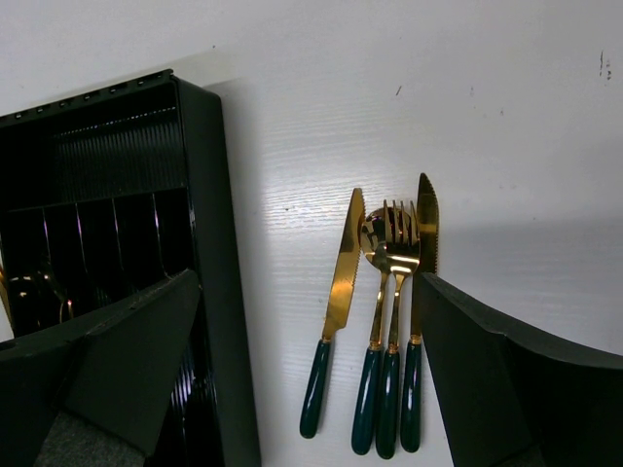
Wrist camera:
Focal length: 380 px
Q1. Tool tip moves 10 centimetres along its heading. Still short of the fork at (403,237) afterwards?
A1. No.

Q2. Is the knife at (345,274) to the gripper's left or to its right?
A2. That's right.

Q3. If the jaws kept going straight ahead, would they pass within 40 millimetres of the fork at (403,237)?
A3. No.

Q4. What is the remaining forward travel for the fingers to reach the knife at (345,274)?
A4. That'd be 75 millimetres.

